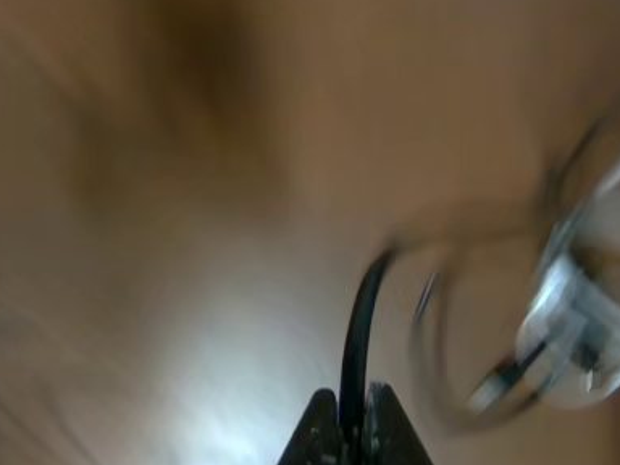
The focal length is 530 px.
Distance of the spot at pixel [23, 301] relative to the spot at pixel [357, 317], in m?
0.275 m

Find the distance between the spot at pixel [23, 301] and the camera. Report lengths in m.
0.438 m

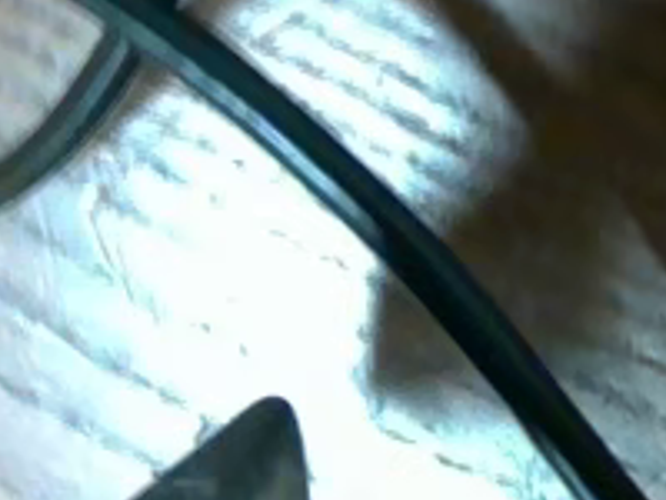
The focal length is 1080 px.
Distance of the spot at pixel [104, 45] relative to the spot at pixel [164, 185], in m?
0.015 m

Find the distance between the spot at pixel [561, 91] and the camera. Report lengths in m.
0.096 m

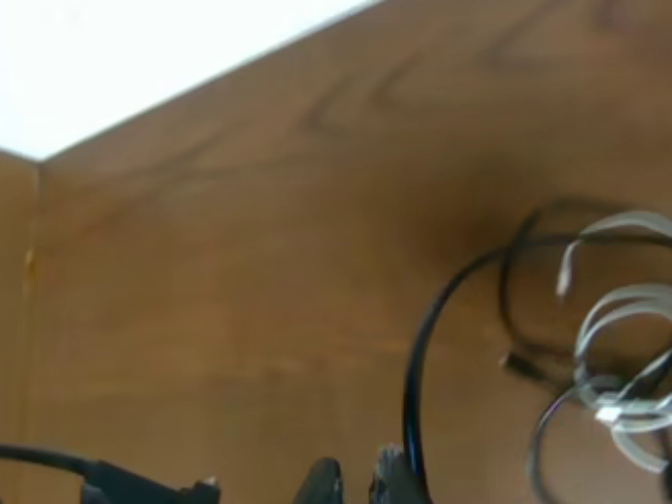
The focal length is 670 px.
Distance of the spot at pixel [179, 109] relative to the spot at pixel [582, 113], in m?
0.503 m

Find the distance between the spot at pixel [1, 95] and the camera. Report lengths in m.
0.820 m

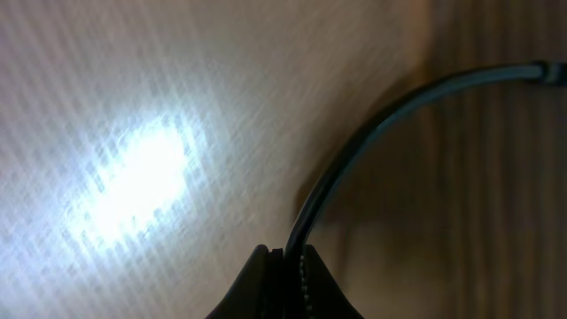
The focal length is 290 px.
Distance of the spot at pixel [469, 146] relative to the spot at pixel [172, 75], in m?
0.112 m

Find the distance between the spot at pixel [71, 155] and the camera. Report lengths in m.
0.109 m

